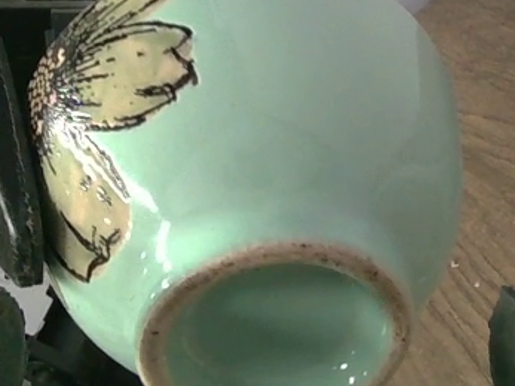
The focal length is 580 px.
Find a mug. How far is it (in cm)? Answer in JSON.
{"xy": [245, 125], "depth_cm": 10.7}
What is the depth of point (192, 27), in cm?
11.7
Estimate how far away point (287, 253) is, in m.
0.097
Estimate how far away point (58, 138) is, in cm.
12.0
